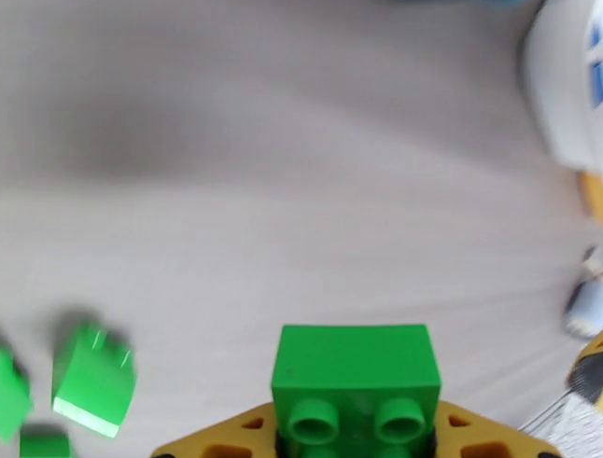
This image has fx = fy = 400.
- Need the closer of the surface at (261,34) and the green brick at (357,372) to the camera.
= green brick at (357,372)
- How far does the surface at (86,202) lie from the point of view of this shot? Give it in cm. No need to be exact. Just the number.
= 14
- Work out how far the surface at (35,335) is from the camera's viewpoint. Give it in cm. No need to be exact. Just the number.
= 13
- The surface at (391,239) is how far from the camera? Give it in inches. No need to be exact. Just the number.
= 9
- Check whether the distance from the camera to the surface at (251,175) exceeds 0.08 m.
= Yes
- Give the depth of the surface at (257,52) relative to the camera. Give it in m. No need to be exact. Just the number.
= 0.16
